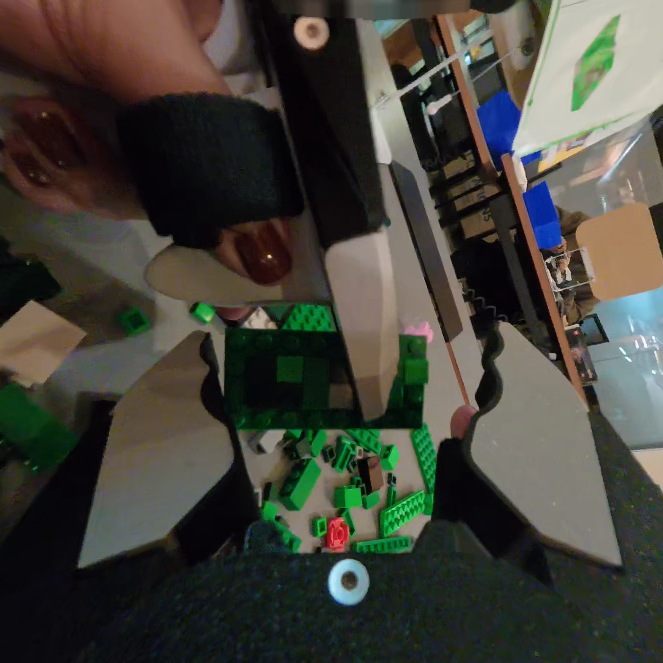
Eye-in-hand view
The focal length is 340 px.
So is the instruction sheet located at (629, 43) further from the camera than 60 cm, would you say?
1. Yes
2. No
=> 2.
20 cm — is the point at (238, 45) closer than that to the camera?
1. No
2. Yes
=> 2.
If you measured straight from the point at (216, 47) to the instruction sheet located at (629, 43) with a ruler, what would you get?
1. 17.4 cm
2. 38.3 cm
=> 2.
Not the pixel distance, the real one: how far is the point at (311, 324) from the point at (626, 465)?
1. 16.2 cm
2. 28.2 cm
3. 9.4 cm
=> 1.
